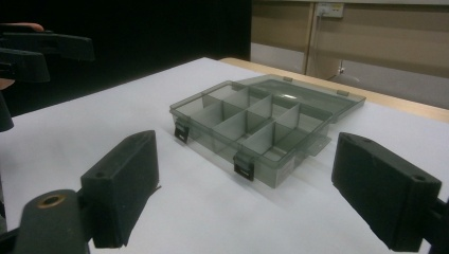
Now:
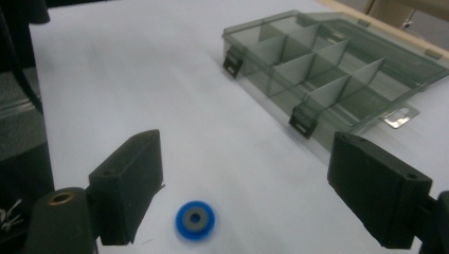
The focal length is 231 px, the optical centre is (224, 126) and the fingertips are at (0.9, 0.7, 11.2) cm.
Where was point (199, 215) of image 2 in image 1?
out of view
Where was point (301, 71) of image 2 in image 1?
[239, 126]
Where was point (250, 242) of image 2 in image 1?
out of view
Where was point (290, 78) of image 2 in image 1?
[228, 134]
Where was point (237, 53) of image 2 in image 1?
[183, 122]
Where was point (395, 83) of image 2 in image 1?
[316, 120]
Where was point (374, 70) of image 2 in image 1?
[296, 113]
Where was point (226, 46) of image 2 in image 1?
[174, 118]
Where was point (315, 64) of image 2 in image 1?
[248, 118]
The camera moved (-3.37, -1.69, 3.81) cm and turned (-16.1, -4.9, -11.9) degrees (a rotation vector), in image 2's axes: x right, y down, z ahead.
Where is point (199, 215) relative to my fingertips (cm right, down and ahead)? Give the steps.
In image 1: out of view, so can't triangulate
Depth by eye ≈ 17.5 cm
Right of the camera = (x - centre x) · depth / focal length = (199 - 224) · 17.5 / 231 = -1.9 cm
Down from the camera = (y - centre y) · depth / focal length = (215 - 126) · 17.5 / 231 = 6.7 cm
Offset = (right, down, depth) - fingertips = (-1.9, 6.7, 17.5) - (0.9, 0.7, 11.2) = (-2.8, 6.0, 6.3) cm
Between the fingers? no
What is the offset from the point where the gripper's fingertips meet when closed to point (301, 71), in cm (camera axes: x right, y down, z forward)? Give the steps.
In image 1: (239, 126)
Lens distortion: small
Without the rotation = (239, 126) rotated by (16.1, 4.9, 11.9) degrees = (267, 65)
Parallax in x = 267 - 301 = -34 px
Pixels from centre = 267 - 224 = 43 px
Depth = (focal length · move right - pixels from centre · move ahead) / parallax = (231 · (-3.37) - 43 · 3.81) / (-34) = (-778.47 - 163.83) / (-34) = -942.3 / (-34) = 27.7 cm
Right of the camera = (x - centre x) · depth / focal length = (301 - 224) · 27.7 / 231 = 9.2 cm
Down from the camera = (y - centre y) · depth / focal length = (71 - 126) · 27.7 / 231 = -6.6 cm
Offset = (right, down, depth) - fingertips = (9.2, -6.6, 27.7) - (0.9, 0.7, 11.2) = (8.3, -7.3, 16.5) cm
Between the fingers? no
